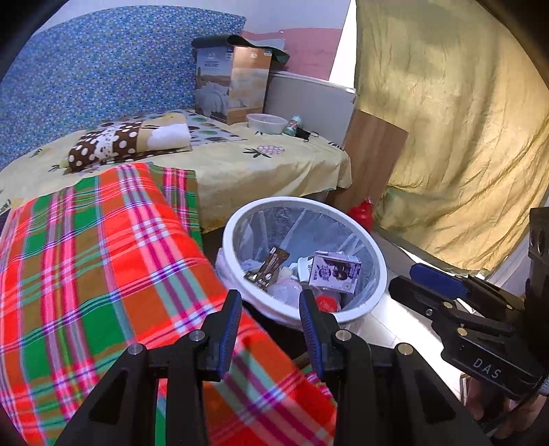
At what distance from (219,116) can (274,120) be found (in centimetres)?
33.3

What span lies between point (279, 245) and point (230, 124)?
0.981 metres

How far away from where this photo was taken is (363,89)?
0.799m

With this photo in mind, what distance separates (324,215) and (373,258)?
12.2cm

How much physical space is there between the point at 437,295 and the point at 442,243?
1.072 m

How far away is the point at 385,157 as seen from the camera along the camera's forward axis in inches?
33.35

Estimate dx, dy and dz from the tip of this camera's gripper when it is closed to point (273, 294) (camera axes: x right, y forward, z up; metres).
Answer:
(0.001, 0.125, -0.031)

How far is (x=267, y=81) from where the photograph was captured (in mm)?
1111

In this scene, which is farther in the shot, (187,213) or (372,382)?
(187,213)

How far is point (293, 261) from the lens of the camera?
16.93 inches

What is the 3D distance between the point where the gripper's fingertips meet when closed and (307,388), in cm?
10.2

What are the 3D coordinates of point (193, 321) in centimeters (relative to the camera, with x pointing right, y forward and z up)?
(-7.3, 17.5, -7.4)

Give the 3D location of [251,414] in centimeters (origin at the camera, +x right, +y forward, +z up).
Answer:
(-1.6, 12.4, -13.6)

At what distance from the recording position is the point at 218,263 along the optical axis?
0.819ft

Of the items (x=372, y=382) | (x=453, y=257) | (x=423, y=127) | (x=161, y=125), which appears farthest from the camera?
(x=453, y=257)

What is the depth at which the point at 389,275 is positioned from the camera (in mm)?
1006

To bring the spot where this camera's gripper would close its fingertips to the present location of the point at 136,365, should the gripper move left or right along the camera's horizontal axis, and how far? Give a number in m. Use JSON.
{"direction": "left", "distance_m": 0.049}

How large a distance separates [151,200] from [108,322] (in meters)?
0.202

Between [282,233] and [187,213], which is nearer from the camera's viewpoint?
[282,233]

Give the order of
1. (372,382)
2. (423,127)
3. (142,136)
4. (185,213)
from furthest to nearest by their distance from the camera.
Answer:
(423,127) > (142,136) > (185,213) > (372,382)

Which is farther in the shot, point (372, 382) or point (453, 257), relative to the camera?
point (453, 257)

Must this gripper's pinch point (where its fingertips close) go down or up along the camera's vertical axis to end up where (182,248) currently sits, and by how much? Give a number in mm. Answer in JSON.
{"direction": "up", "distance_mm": 26}

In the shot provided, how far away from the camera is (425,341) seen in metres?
0.730

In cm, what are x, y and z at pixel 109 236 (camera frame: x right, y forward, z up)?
(-21.0, 21.4, 0.6)

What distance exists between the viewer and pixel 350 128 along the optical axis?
905 millimetres

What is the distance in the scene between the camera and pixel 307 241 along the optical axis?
1.351 ft

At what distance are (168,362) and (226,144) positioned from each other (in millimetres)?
843
